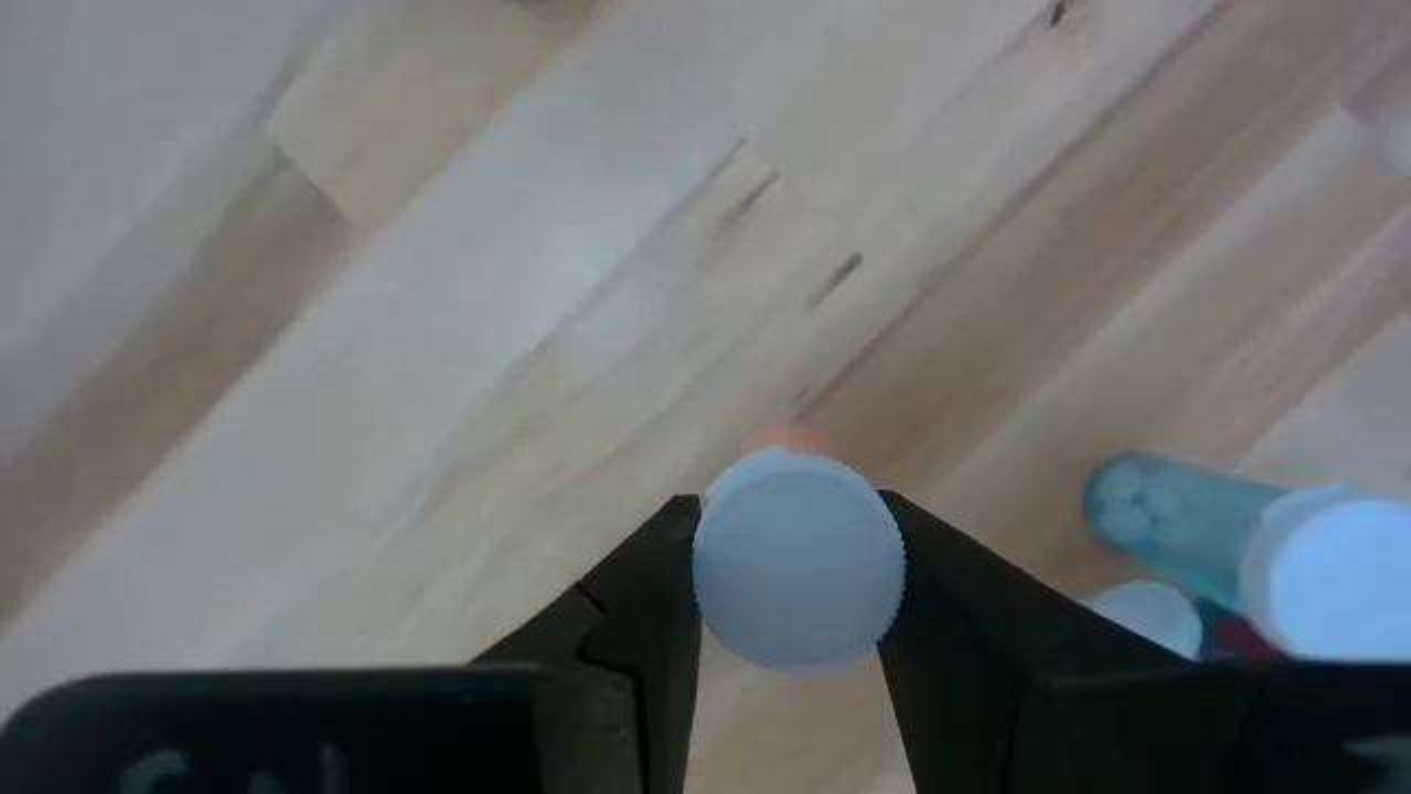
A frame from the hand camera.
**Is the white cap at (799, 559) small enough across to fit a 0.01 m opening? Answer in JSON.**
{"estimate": false}

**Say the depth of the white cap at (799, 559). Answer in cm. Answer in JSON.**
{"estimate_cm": 8}

